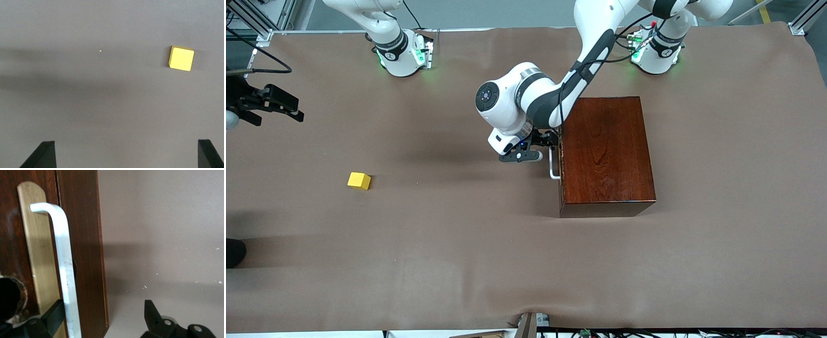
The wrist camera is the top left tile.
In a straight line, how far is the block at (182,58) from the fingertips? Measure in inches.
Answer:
16.8 inches
